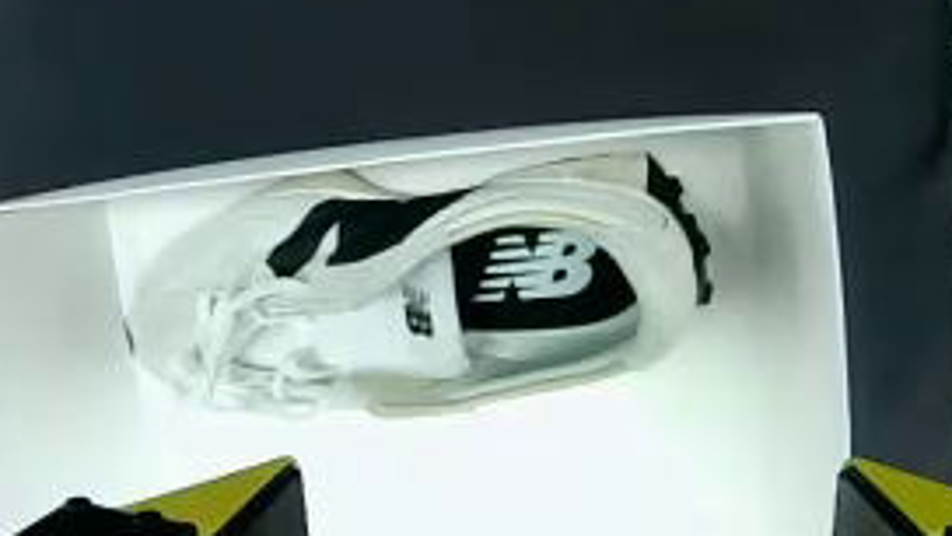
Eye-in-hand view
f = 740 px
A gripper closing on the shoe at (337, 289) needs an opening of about 8.9 centimetres.
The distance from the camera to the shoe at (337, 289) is 29.1 centimetres.
